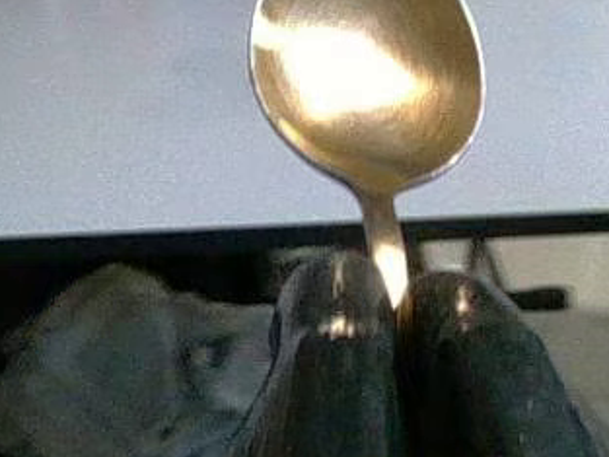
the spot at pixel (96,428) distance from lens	89 centimetres
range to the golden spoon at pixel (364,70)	13 centimetres
